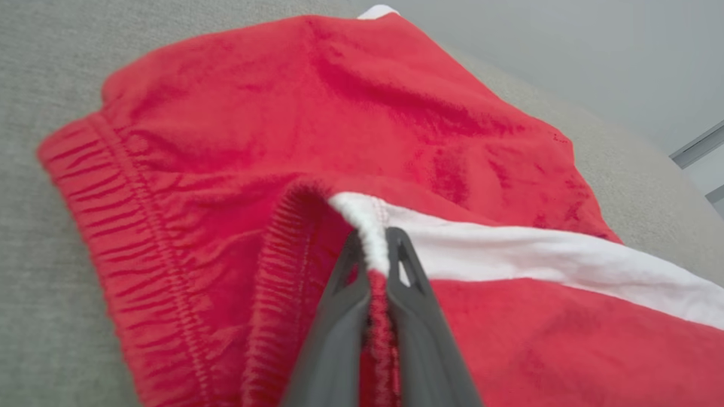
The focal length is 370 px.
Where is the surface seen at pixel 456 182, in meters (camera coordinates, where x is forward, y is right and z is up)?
(0.178, 0.046, 0.010)

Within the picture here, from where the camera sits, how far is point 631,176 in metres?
0.343

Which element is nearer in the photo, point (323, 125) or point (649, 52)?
point (323, 125)

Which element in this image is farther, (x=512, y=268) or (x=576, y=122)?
(x=576, y=122)

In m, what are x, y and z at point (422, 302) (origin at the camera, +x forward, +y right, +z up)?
(0.078, 0.013, -0.021)

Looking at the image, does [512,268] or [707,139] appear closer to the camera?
[512,268]

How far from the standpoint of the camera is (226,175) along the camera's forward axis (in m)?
0.125

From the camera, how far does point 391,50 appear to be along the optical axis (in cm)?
19.5

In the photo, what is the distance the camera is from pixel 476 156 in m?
0.188

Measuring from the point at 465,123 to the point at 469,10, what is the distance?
534mm

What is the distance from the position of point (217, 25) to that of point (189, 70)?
7.8 cm

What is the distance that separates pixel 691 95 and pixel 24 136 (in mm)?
1126

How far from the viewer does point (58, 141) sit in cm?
10.0

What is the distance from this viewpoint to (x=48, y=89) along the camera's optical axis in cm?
13.3

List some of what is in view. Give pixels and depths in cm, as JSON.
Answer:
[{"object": "gathered elastic waistband", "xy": [133, 202], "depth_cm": 10.4}]

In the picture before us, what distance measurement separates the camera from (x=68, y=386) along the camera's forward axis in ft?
0.300

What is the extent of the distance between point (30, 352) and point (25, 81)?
0.311 feet

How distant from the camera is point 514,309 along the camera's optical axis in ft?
0.456
